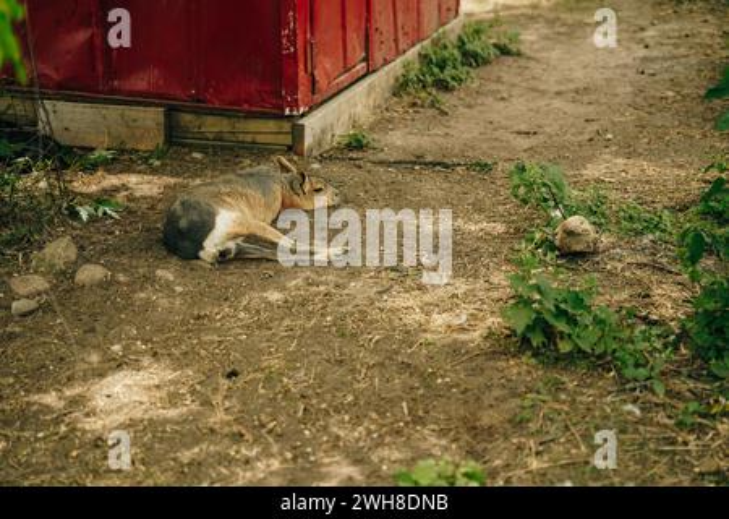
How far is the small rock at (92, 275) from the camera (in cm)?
603.9
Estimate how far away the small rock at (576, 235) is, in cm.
621.5
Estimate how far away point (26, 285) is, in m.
5.91
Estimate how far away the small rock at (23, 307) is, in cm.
568.8
